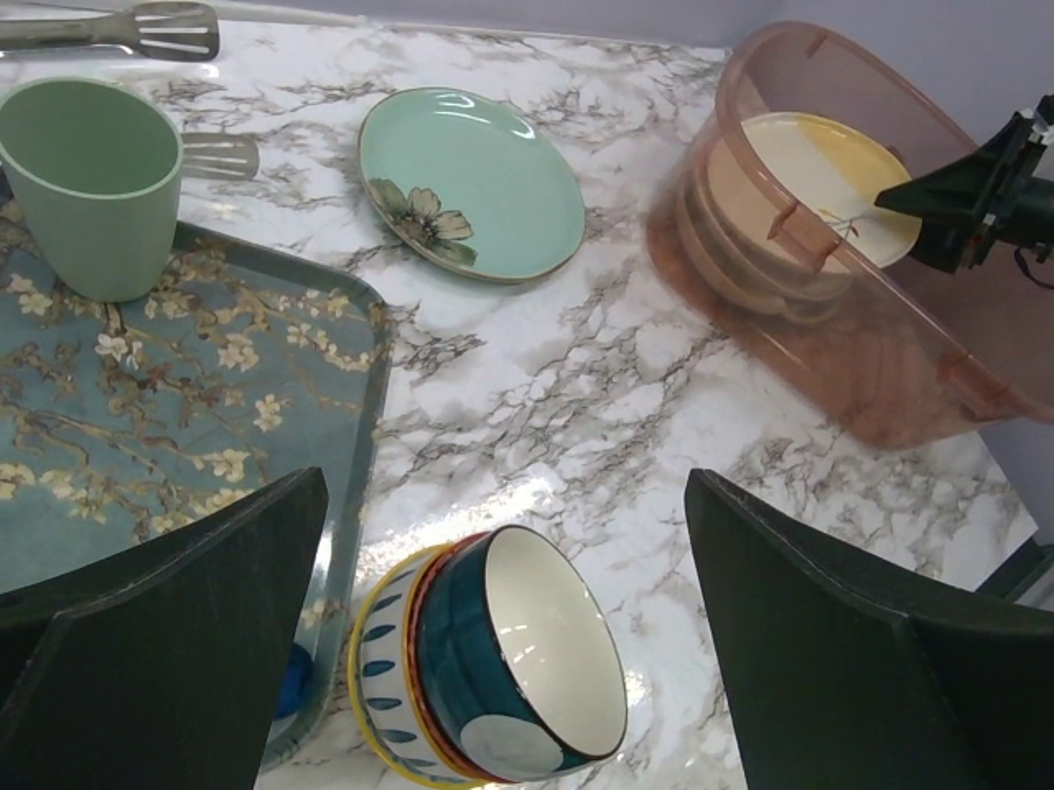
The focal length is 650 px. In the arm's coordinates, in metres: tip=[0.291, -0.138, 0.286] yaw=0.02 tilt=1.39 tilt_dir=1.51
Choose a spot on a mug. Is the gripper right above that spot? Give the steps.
Mug: pixel (89, 155)
Going straight down, the gripper lands at: (330, 639)
Offset right in the image ≈ -0.171 m
Offset up in the image ≈ 0.229 m
Image right, in the arm's axes = (cos(yaw), sin(yaw)) = (cos(0.02), sin(0.02)) = (1.000, 0.020)
Image up, in the arm's axes = (-sin(yaw), cos(yaw)) = (-0.020, 1.000)
Move = offset right × image right + offset up × image up = -0.171 × (1.000, 0.020) + 0.229 × (-0.020, 1.000) = (-0.176, 0.226) m
New position = tip + move = (0.291, -0.138) + (-0.176, 0.226) = (0.115, 0.088) m
Distance to move = √((-0.176)² + 0.226²) = 0.286 m
Lined up (within 0.02 m)? 0.286 ≥ 0.02, so no
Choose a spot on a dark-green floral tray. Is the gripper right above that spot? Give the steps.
Dark-green floral tray: pixel (152, 410)
Going straight down, the gripper lands at: (330, 639)
Offset right in the image ≈ -0.117 m
Offset up in the image ≈ 0.118 m
Image right, in the arm's axes = (cos(yaw), sin(yaw)) = (cos(0.02), sin(0.02)) = (1.000, 0.020)
Image up, in the arm's axes = (-sin(yaw), cos(yaw)) = (-0.020, 1.000)
Move = offset right × image right + offset up × image up = -0.117 × (1.000, 0.020) + 0.118 × (-0.020, 1.000) = (-0.119, 0.116) m
New position = tip + move = (0.291, -0.138) + (-0.119, 0.116) = (0.172, -0.022) m
Distance to move = √((-0.119)² + 0.116²) = 0.166 m
Lined up (within 0.02 m)? 0.166 ≥ 0.02, so no
